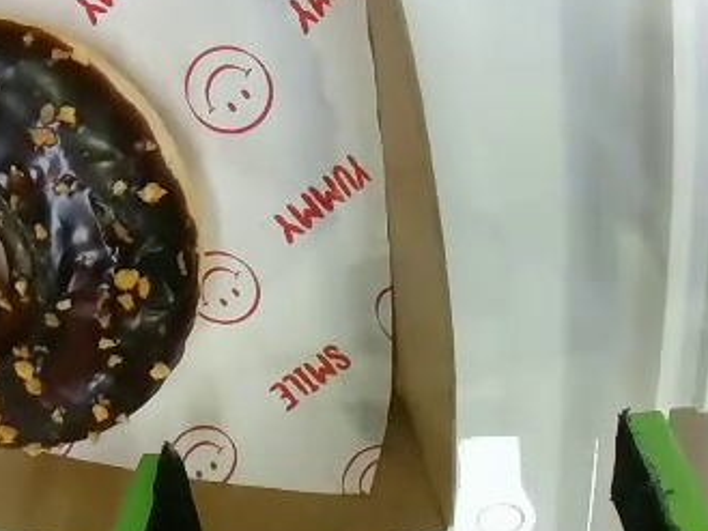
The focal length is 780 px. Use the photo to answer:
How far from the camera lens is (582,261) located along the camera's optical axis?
0.166 meters

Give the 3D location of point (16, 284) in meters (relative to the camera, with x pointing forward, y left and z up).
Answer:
(0.146, 0.067, -0.004)

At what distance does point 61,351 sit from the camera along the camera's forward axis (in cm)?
14.8

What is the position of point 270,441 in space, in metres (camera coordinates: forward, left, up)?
(0.182, 0.020, -0.042)

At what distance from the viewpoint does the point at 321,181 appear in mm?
158

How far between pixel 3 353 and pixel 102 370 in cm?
2.1

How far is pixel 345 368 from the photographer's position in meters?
0.176

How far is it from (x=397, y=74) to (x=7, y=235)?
81 millimetres

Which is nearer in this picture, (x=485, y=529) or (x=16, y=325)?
(x=16, y=325)

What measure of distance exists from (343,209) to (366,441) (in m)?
0.058

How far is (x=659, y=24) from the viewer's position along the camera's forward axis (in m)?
0.133

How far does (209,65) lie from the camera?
14.3cm

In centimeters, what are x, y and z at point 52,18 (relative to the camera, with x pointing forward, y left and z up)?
(14.1, 5.9, 4.8)

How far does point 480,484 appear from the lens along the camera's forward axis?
0.637 ft

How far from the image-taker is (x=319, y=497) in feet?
0.609

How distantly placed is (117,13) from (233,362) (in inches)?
3.11

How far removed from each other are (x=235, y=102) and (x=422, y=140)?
0.037 metres

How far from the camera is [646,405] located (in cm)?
17.2

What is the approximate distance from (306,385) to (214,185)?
0.051 meters
